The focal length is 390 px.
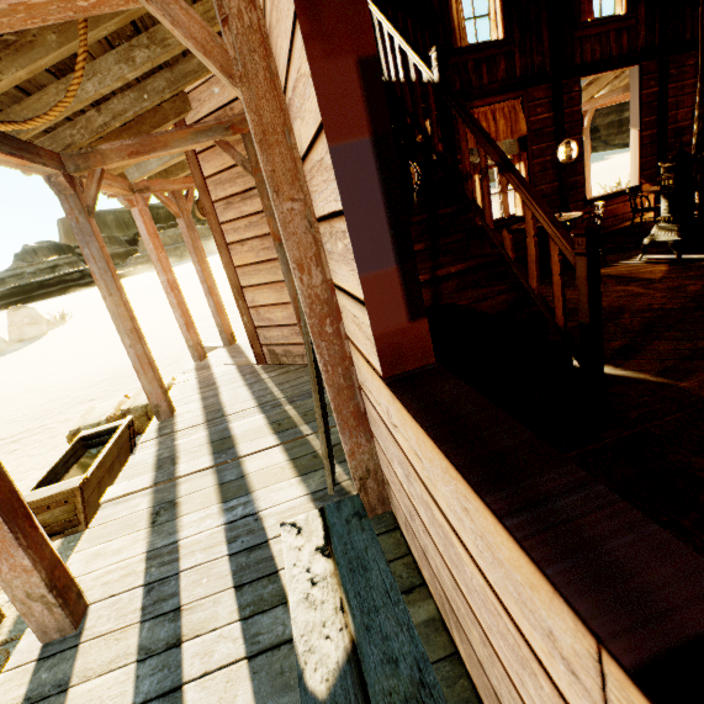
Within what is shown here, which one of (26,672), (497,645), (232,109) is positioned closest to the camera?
(497,645)

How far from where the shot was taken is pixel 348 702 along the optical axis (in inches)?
42.8

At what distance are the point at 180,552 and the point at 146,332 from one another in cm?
1270

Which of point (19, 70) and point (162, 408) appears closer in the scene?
point (19, 70)

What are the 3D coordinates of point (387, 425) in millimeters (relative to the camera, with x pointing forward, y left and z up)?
(1589, -143, -297)

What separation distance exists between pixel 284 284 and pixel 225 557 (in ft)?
10.3

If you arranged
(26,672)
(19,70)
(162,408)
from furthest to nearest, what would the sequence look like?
(162,408)
(19,70)
(26,672)

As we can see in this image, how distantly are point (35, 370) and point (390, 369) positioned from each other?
1415cm

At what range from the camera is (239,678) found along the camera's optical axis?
1.65 meters

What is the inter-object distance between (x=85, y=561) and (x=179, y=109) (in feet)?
14.5

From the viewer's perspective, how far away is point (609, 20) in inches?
283

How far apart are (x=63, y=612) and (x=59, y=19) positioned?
2683mm

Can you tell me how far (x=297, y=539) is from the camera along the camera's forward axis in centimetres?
167

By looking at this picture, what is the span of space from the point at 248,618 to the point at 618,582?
1864 mm

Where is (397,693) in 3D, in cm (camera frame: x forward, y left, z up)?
(108, -12, -93)

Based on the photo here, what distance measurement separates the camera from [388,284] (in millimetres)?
1295

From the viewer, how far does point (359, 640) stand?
1.23 m

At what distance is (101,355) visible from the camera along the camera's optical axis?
11.4 m

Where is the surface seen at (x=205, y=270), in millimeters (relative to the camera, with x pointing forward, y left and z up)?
(6570, 2445, 1357)

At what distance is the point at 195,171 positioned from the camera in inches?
185

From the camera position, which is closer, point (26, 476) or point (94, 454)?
point (94, 454)

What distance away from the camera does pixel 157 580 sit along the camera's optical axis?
227 cm

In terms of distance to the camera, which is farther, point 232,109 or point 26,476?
point 26,476
